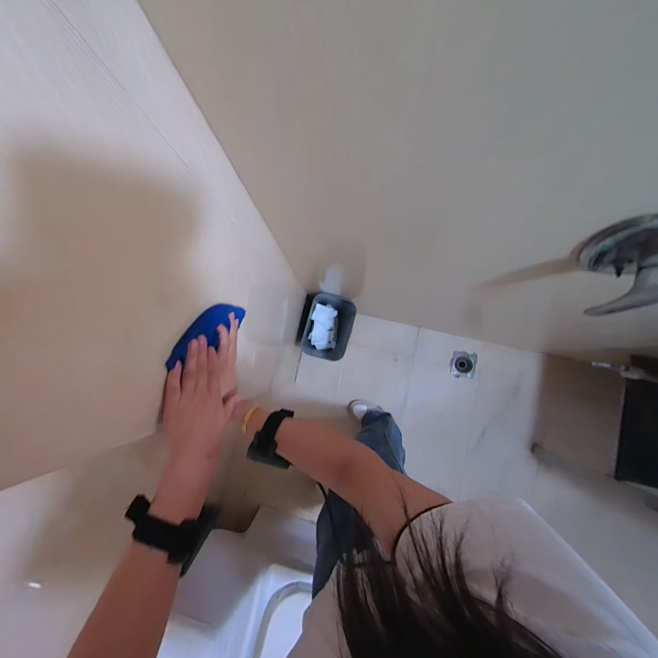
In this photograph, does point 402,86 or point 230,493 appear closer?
point 402,86

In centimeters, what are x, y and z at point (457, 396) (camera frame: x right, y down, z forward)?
(57.5, 30.1, 129.5)

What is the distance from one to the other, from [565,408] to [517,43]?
4.081 feet

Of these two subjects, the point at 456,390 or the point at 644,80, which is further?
the point at 456,390

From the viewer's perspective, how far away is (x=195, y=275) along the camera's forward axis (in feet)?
1.236

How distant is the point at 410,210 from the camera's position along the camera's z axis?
0.960 m

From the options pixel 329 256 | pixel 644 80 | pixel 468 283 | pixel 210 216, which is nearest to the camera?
pixel 210 216

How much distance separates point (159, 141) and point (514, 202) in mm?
696

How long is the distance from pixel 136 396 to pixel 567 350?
1.335m

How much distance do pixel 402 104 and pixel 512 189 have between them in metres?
0.495

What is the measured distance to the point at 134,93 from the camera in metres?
0.227

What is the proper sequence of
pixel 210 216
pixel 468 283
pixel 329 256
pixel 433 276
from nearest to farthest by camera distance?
1. pixel 210 216
2. pixel 468 283
3. pixel 433 276
4. pixel 329 256

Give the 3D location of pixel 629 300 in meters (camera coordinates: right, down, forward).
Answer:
(0.398, -0.037, 0.384)

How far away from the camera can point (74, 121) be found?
190 millimetres

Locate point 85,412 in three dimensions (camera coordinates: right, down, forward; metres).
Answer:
(-0.224, 0.077, 0.267)

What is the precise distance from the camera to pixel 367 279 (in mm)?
1153

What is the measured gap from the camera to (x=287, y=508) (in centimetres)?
125.1

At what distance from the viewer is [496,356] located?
1282 millimetres

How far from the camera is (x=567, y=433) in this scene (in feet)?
4.038

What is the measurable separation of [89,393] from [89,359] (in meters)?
0.033

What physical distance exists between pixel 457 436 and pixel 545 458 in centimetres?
36.1

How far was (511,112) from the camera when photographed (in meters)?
0.670

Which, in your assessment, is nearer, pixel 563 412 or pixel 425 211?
pixel 425 211
